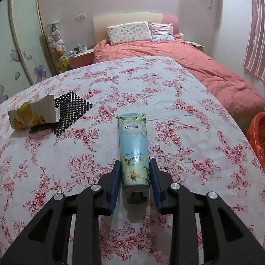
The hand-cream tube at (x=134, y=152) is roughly 2.8 centimeters across.
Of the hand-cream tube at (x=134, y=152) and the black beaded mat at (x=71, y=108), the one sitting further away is the black beaded mat.
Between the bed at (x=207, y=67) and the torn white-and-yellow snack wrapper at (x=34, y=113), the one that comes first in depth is the torn white-and-yellow snack wrapper.
